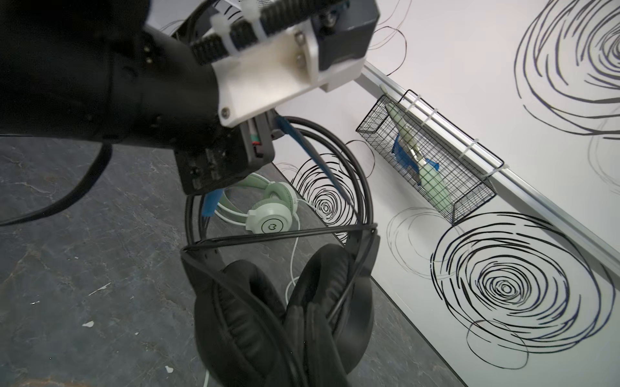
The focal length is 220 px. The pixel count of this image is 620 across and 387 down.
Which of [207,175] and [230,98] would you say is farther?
[207,175]

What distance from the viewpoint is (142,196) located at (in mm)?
443

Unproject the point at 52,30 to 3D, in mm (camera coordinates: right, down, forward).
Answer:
(-79, -48, 68)

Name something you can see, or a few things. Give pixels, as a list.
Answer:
- taut black cable [278, 236]
- black headphones [285, 318]

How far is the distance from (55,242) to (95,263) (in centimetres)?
6.0

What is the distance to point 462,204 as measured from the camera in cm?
53.3

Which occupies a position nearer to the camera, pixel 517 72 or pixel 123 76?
pixel 123 76

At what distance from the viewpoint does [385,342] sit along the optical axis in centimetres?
52.1

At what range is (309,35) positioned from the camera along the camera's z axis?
10.4 cm

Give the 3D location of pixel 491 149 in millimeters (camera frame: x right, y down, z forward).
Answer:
(429, -91, 492)

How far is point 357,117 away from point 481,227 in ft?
1.39

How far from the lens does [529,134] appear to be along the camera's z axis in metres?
0.46

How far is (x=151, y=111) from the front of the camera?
10.2 cm

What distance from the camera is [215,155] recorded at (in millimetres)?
139

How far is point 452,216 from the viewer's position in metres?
0.42

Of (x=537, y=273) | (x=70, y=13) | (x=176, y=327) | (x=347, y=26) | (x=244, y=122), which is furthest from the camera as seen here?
(x=537, y=273)

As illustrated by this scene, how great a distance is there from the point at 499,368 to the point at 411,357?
239mm

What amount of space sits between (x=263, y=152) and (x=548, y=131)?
2.002 ft
